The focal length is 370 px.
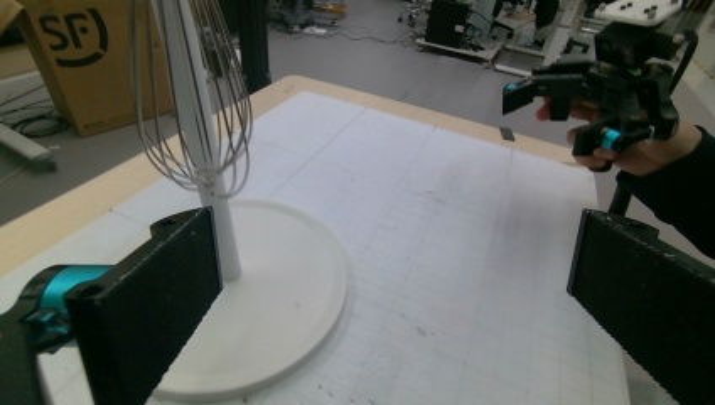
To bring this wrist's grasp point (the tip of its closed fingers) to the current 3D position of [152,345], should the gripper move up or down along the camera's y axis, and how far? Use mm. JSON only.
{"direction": "down", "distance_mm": 18}

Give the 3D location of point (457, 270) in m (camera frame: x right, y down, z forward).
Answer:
(0.100, 0.068, 0.365)

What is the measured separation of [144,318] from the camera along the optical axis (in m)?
0.063

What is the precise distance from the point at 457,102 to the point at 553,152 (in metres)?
1.804

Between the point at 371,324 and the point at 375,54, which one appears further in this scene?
the point at 375,54

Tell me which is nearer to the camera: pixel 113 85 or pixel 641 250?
pixel 641 250

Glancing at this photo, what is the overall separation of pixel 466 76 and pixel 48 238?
276.0cm

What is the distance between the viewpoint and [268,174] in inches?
18.12

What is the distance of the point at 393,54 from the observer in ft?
9.601

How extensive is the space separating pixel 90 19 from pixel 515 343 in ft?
6.070

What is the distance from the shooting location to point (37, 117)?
1.699 metres

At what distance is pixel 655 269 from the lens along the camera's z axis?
0.068 m

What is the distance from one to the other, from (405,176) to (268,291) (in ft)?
0.821

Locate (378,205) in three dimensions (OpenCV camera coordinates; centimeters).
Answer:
(2.5, 0.3, 43.6)

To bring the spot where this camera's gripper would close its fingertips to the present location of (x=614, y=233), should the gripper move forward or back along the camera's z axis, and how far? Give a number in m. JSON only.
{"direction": "back", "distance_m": 0.035}

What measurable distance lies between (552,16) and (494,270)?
3.846 meters

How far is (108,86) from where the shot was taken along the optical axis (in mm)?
1609

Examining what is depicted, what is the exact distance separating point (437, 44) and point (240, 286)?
3140mm

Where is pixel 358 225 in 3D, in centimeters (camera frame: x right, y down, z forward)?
(0.1, 2.5, 40.4)

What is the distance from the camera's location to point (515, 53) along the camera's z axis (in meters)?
3.332

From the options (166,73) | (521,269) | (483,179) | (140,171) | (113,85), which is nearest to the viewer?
(521,269)

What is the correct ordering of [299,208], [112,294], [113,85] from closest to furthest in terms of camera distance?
1. [112,294]
2. [299,208]
3. [113,85]

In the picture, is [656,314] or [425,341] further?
[425,341]

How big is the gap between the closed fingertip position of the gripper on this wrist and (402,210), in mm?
322

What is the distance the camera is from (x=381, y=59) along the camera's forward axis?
2798 mm

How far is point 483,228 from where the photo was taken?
420 millimetres

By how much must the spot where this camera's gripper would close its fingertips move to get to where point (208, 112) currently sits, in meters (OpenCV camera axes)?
(-0.104, -0.064, 0.117)
